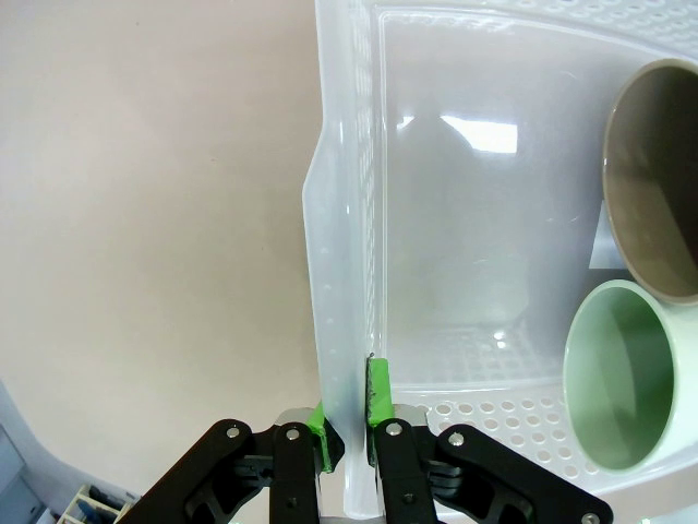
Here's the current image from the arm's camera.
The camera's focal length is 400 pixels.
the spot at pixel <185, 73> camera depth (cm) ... 17.2
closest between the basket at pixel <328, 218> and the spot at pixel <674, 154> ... basket at pixel <328, 218>
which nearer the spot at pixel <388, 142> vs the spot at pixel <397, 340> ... spot at pixel <388, 142>
